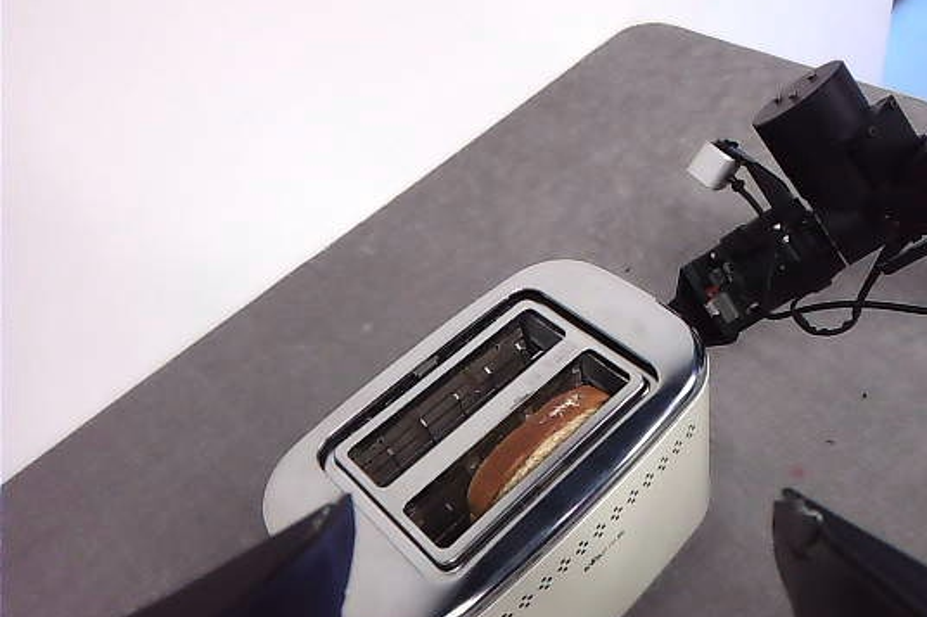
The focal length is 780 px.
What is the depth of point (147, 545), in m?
0.637
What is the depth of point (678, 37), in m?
1.003
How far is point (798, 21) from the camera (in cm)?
137.8
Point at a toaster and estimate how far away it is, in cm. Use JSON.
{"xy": [474, 605], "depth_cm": 37.3}
